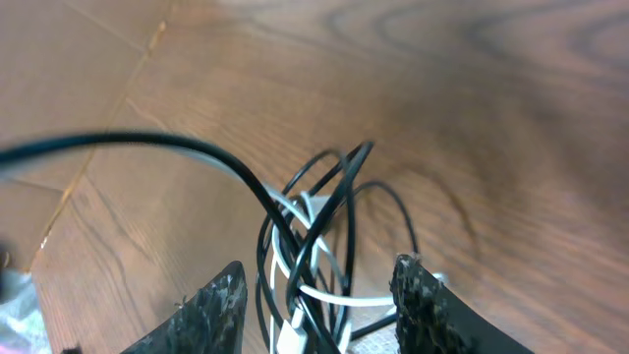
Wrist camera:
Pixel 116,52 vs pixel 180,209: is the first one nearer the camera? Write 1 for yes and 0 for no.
0
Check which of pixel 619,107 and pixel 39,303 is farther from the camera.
pixel 39,303
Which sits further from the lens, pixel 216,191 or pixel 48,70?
pixel 48,70
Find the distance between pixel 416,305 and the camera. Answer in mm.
73 millimetres
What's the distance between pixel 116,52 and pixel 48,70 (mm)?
137 millimetres
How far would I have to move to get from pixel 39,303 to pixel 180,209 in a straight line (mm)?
449 millimetres
